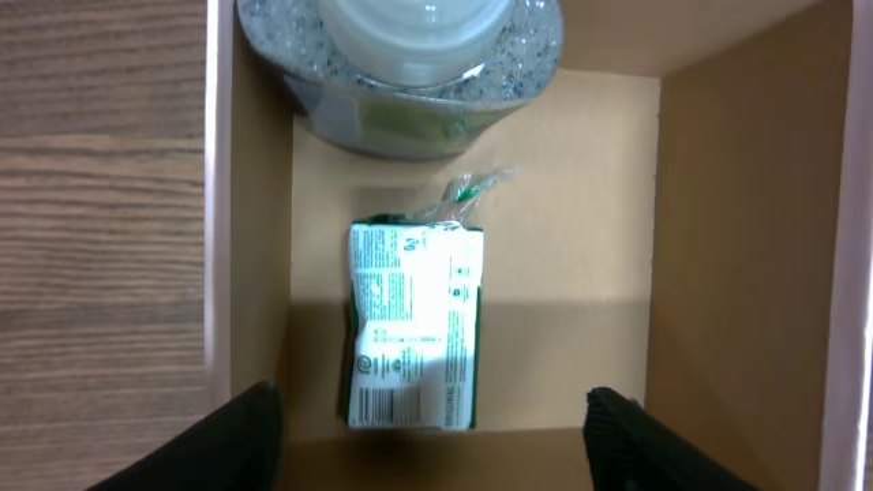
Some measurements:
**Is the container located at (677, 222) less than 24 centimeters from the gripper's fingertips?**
yes

